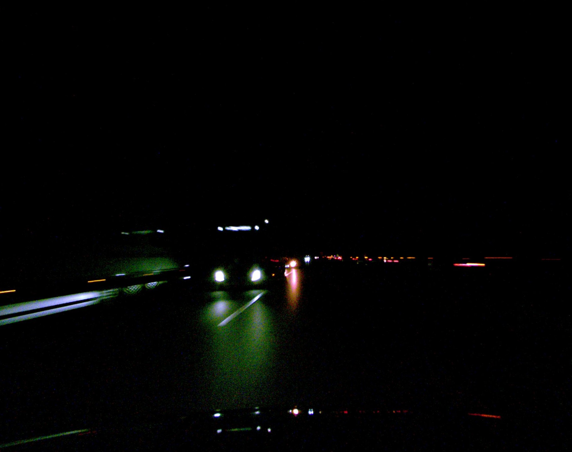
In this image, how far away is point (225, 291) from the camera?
1536cm

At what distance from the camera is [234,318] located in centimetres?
814

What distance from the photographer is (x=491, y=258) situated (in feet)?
130

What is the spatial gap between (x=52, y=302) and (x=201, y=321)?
4.65m

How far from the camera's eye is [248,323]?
750 cm

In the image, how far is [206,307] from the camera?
1042cm

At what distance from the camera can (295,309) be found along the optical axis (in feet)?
29.2

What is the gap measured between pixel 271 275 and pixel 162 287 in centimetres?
665

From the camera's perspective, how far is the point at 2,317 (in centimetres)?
635

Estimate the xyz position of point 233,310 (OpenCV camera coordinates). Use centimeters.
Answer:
(-166, 275, 958)

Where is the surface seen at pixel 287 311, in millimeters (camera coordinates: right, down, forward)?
(84, 2599, 8837)

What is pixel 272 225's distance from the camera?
772 inches

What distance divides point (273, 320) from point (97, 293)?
5.39 meters

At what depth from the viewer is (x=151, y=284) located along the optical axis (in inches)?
468

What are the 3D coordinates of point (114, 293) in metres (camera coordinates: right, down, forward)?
(-5.48, 2.17, 9.81)

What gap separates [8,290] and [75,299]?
1.83 m

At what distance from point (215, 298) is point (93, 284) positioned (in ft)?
15.8
